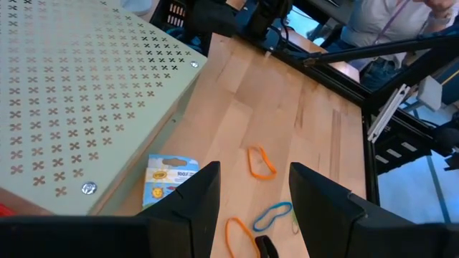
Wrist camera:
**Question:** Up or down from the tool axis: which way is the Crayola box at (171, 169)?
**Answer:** down

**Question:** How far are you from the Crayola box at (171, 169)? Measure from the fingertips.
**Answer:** 8.8 in

